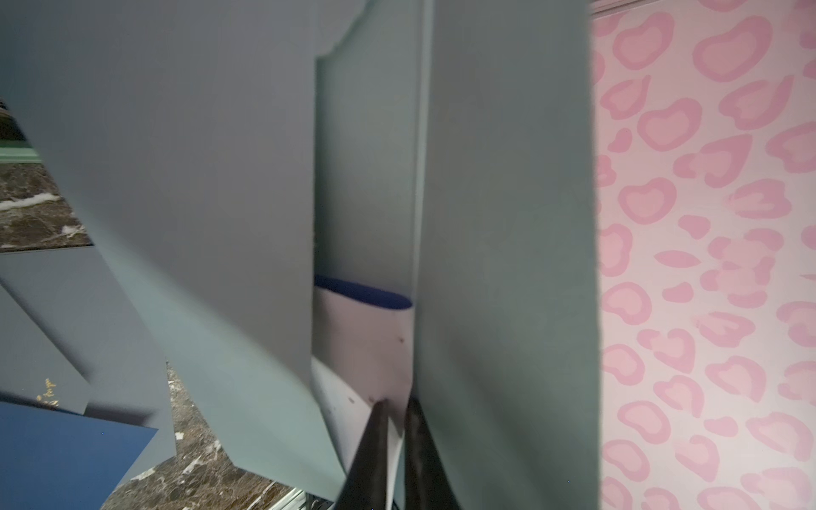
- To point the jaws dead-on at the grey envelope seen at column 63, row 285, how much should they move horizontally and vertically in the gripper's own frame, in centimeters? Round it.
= left by 27; down by 4
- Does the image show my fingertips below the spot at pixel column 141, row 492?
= no
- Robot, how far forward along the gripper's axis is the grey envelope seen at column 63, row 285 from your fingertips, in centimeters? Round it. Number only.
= 13
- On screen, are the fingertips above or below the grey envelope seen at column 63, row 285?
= below
